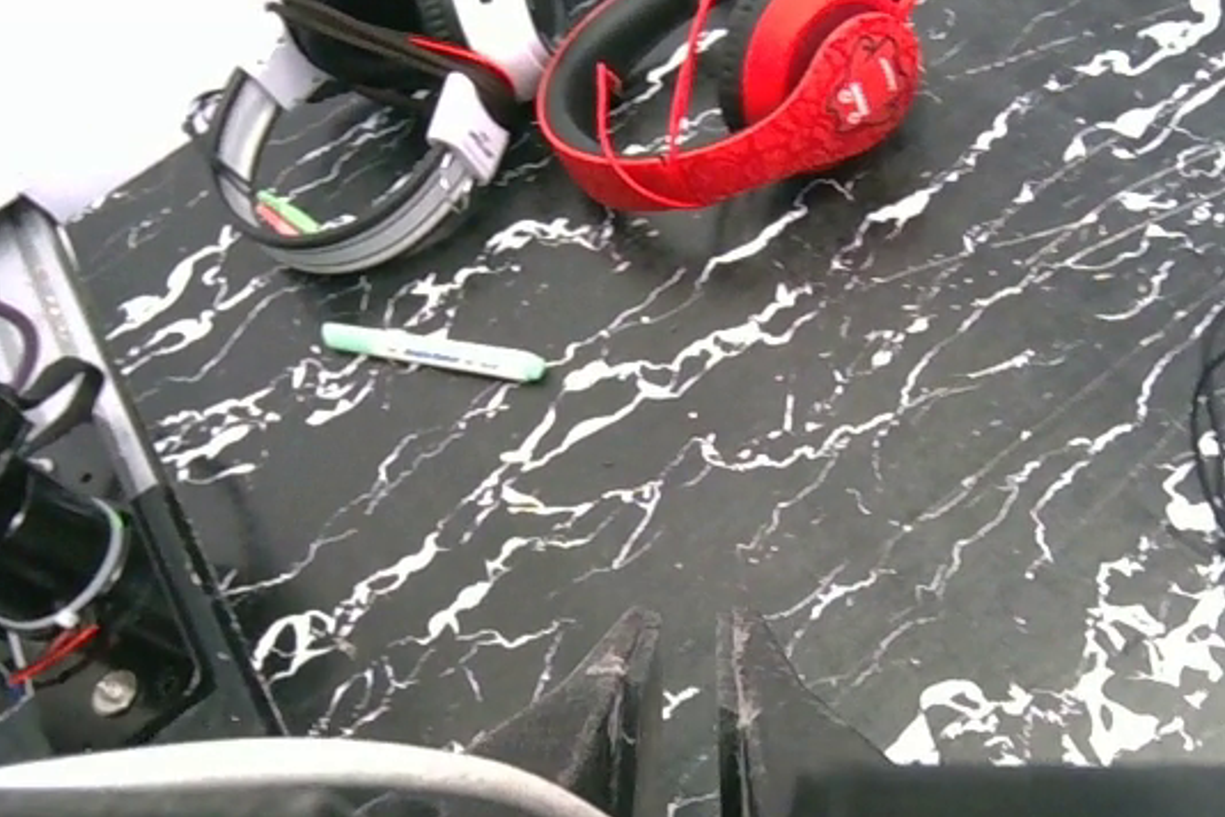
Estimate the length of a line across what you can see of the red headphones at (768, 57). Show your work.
True size ≈ 17.7 cm
Endpoints: (544, 129), (909, 12)
Apparent size = sqrt((909 - 544)^2 + (129 - 12)^2) = 383 px
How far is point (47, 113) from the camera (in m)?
0.59
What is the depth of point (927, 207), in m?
0.45
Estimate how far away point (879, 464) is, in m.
0.39
